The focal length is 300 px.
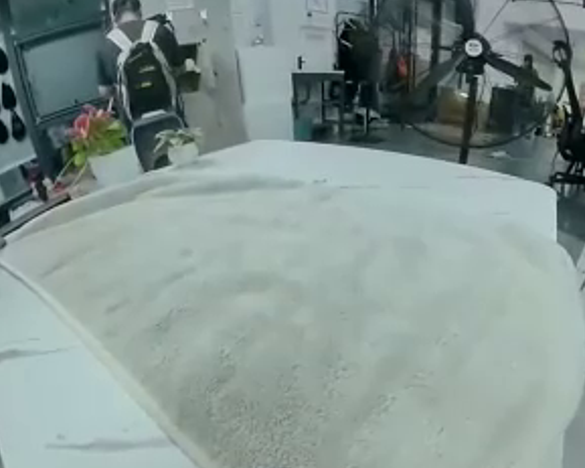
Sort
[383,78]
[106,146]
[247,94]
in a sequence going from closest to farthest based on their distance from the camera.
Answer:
[106,146] → [247,94] → [383,78]

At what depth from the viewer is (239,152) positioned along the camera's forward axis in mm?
715

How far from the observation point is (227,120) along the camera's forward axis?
113.81 inches

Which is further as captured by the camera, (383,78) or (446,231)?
(383,78)

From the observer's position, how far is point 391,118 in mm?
4600

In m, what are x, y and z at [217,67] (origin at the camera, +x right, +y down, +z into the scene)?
(-0.657, -1.485, 2.708)

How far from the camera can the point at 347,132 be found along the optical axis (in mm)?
4001

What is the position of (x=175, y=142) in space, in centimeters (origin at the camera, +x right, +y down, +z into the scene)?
(-22.8, -18.5, 60.7)

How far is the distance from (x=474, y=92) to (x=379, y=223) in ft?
4.177

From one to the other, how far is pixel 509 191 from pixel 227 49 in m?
2.921

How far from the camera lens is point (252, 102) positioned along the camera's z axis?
2.943 m

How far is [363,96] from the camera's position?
407.4cm

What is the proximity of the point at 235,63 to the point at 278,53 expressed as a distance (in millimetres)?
445

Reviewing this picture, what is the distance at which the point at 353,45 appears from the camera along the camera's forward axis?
359.6 centimetres

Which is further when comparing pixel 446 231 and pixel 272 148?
pixel 272 148

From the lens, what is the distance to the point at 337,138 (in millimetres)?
3698

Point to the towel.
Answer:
(294, 286)

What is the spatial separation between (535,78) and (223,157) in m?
1.198
